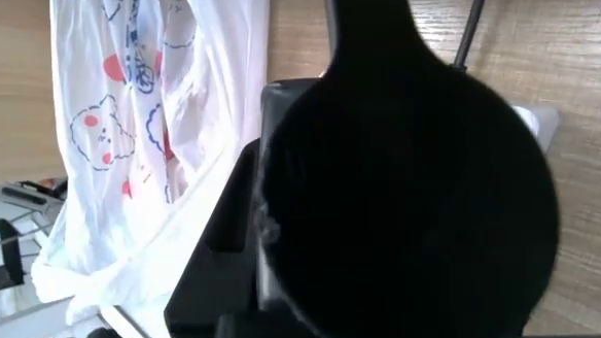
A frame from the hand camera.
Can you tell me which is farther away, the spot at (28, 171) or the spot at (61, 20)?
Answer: The spot at (28, 171).
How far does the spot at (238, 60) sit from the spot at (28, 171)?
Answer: 0.524 meters.
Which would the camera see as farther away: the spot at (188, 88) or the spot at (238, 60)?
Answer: The spot at (188, 88).
